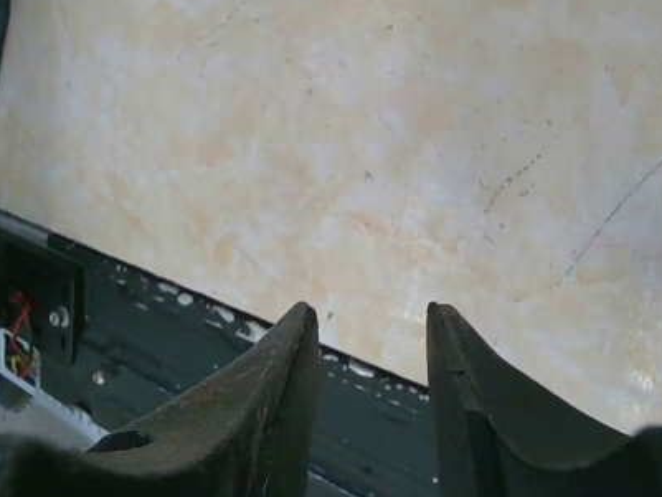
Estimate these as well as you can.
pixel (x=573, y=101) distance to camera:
9 inches
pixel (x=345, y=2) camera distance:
11 inches
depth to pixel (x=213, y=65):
13 inches
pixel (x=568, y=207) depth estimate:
9 inches
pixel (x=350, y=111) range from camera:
11 inches
